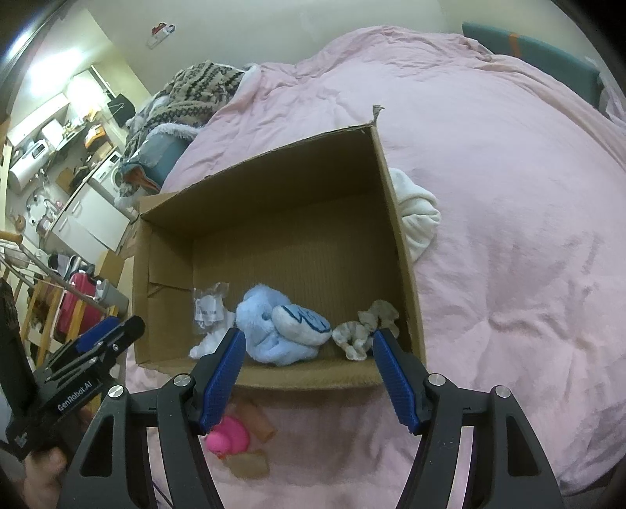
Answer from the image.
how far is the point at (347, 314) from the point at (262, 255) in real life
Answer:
12.5 cm
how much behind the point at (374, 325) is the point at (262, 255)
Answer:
7.7 cm
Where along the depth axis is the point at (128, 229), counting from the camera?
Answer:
222.2 cm
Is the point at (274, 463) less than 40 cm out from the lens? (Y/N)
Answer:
Y
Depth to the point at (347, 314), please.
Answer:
23.9 cm
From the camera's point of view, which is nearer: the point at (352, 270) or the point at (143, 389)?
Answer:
the point at (352, 270)
